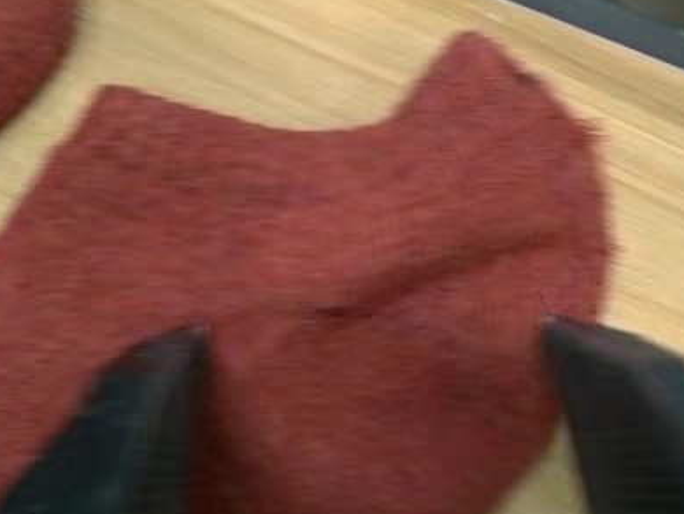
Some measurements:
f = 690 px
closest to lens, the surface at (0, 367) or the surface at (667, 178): surface at (0, 367)
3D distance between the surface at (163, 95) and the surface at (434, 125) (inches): 2
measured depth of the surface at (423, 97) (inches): 5
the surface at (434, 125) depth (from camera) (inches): 5
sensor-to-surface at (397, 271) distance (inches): 4
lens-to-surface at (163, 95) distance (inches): 5
